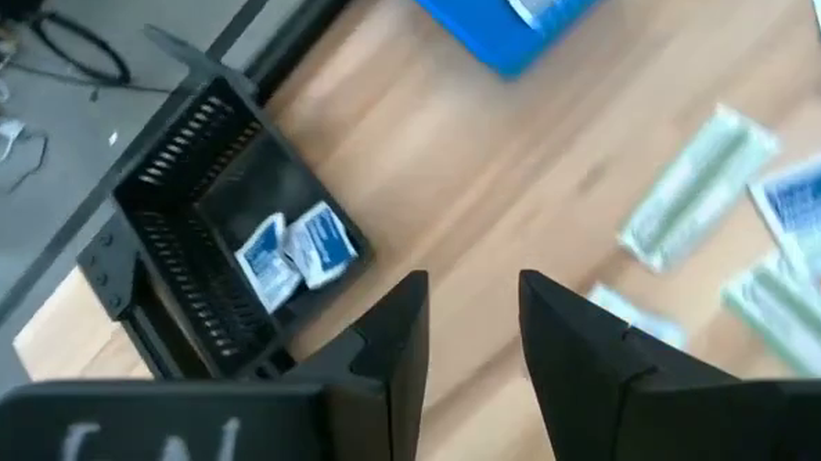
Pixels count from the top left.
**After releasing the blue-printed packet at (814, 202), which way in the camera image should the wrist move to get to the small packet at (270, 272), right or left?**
left

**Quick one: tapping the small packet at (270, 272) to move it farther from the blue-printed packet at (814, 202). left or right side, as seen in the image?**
right

